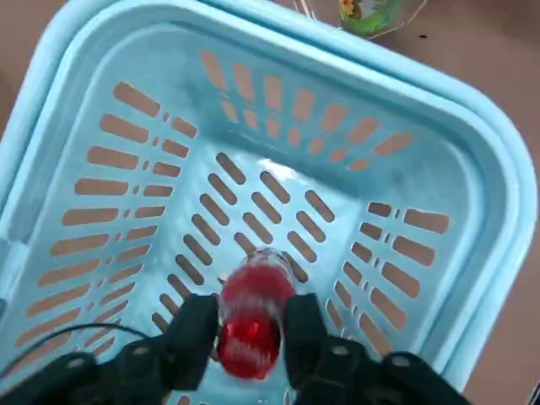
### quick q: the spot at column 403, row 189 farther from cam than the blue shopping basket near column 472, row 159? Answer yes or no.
Yes.

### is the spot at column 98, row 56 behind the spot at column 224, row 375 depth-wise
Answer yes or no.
No.

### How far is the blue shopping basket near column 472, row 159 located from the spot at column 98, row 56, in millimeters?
179 mm.

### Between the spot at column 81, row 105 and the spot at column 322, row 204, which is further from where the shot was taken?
The spot at column 322, row 204.

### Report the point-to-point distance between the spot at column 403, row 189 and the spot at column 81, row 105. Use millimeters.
200 mm.

